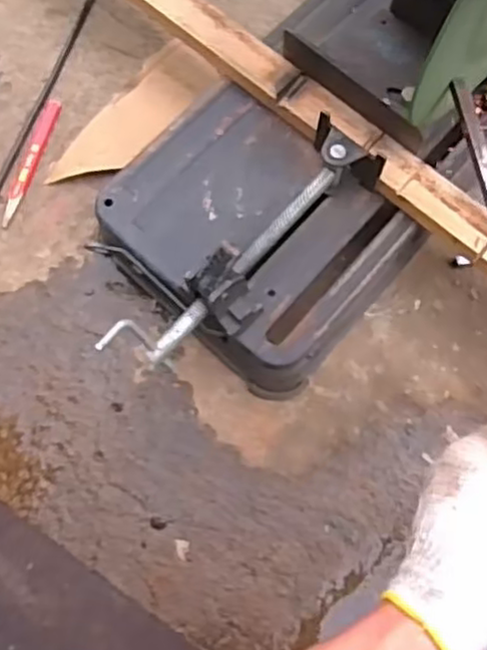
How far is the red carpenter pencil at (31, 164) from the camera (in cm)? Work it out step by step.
Edge pixels: (56, 99), (1, 227)
Physical size across the view ≈ 15.0 cm
Apparent size = √((56 - 1)² + (227 - 99)²) = 139 px
Focal length ≈ 700 px
Depth = focal length · physical size / apparent size = 700 · 15.0 / 139 = 75.5 cm
